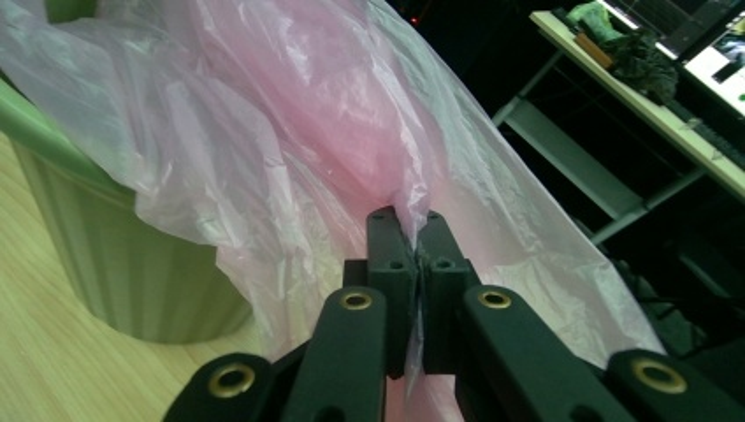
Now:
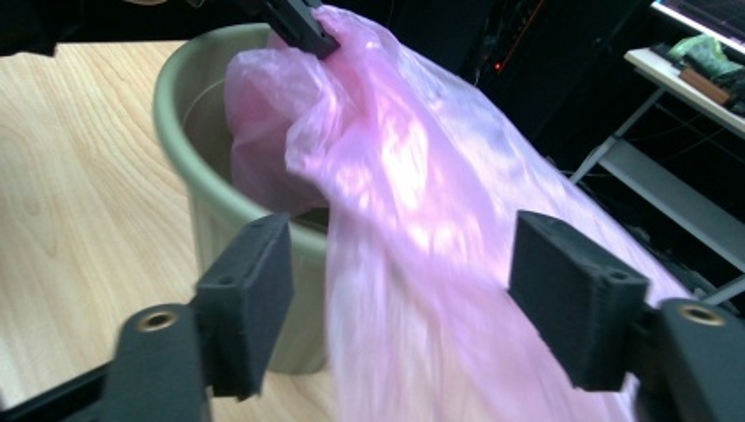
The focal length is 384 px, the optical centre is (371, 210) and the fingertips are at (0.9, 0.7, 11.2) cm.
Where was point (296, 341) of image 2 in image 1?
[180, 312]
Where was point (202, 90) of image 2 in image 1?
out of view
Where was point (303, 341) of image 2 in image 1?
[190, 307]
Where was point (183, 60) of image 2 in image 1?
out of view
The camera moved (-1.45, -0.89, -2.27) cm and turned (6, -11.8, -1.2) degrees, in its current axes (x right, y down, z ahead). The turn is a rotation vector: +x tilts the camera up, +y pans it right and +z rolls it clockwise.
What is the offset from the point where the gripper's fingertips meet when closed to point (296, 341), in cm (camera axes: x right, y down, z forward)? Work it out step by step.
Same point in image 1: (180, 312)
Lens distortion: small
Without the rotation = (180, 312) rotated by (-6, 11.8, 1.2) degrees = (264, 344)
Shift in x = 264 - 296 = -32 px
Pixels from centre = 264 - 371 = -107 px
Depth = (focal length × move right - pixels from centre × move ahead) / shift = (384 × (-1.45) - (-107) × (-2.27)) / (-32) = (-556.8 - 242.89) / (-32) = -799.69 / (-32) = 25.0 cm
Right of the camera = (x - centre x) × depth / focal length = (296 - 371) × 25.0 / 384 = -4.9 cm
Down from the camera = (y - centre y) × depth / focal length = (341 - 210) × 25.0 / 384 = 8.5 cm
From the fingertips = (right, down, depth) - fingertips = (-4.9, 8.5, 25.0) - (0.9, 0.7, 11.2) = (-5.8, 7.8, 13.8) cm
If I closed now, would that point be between the fingertips? no
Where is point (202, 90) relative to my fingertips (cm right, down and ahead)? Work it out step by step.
Same point in image 1: out of view, so can't triangulate
Depth by eye ≈ 23.3 cm
Right of the camera = (x - centre x) × depth / focal length = (202 - 371) × 23.3 / 384 = -10.3 cm
Down from the camera = (y - centre y) × depth / focal length = (90 - 210) × 23.3 / 384 = -7.3 cm
From the fingertips = (right, down, depth) - fingertips = (-10.3, -7.3, 23.3) - (0.9, 0.7, 11.2) = (-11.2, -8.0, 12.1) cm
If I closed now, would that point be between the fingertips? no
